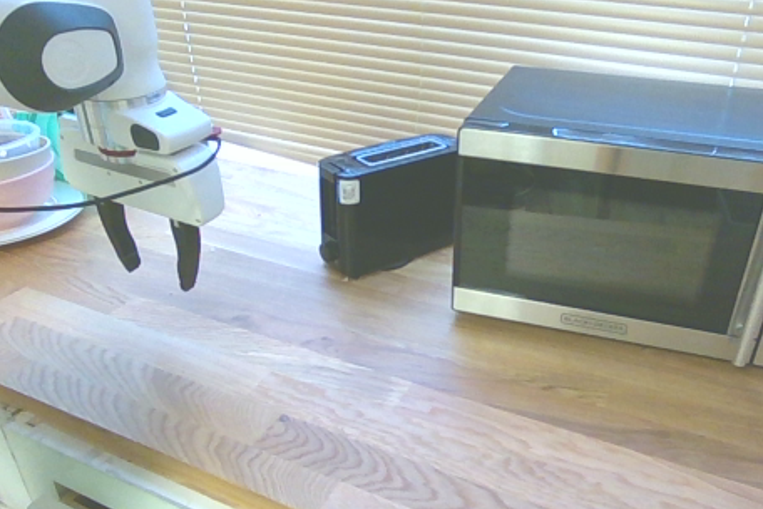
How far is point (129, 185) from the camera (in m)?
0.681
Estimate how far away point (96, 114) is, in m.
0.617
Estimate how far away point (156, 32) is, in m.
0.622
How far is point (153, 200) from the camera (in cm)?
67.5
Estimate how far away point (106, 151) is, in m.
0.652
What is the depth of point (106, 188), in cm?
70.0
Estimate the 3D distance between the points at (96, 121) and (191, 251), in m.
0.163
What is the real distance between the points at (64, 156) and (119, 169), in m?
0.080
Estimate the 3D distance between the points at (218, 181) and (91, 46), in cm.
16.7
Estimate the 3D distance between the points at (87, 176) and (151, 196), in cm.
9.0
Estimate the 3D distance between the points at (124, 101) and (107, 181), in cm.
11.6
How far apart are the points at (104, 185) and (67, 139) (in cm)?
5.8
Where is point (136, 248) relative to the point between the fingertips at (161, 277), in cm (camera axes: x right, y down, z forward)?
-3.3, -3.3, 0.9
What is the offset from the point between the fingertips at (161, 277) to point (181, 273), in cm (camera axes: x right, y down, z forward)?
3.7, -0.4, -3.8
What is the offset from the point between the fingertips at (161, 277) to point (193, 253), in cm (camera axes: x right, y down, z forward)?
5.1, -2.6, -4.1
